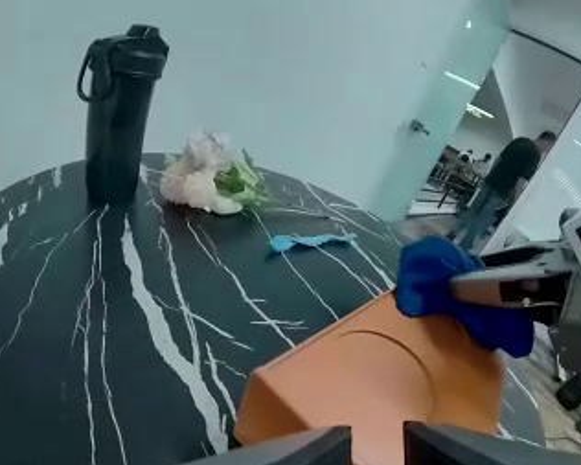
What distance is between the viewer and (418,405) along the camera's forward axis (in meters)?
0.137

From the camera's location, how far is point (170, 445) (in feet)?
0.482

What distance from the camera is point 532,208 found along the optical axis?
6.259 feet

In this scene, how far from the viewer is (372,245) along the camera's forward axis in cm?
51.0

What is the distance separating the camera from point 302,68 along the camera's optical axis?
1255 mm

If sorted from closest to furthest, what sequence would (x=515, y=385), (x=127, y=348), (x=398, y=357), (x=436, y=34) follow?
(x=398, y=357)
(x=127, y=348)
(x=515, y=385)
(x=436, y=34)

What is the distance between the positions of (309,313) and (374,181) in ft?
6.336

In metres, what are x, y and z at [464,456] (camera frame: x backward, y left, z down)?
(-0.055, -0.049, 0.068)

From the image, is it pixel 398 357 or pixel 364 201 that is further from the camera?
pixel 364 201

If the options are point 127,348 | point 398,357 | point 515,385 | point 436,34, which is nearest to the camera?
point 398,357

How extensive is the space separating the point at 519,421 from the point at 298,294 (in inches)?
12.42

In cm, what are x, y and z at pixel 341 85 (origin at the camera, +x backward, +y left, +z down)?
(-142.8, -23.3, -79.3)

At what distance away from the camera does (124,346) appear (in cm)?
20.2

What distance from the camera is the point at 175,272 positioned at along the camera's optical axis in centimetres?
29.4

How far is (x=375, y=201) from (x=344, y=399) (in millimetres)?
2223

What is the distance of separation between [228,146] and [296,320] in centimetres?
26.8

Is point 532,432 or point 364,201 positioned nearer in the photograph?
point 532,432

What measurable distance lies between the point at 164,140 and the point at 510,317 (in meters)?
1.213

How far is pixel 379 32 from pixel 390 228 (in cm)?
132.2

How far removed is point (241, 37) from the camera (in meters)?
1.024

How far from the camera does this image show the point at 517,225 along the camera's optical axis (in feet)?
6.595

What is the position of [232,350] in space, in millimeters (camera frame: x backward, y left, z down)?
(-228, 53, 97)

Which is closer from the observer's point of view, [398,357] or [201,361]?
[398,357]
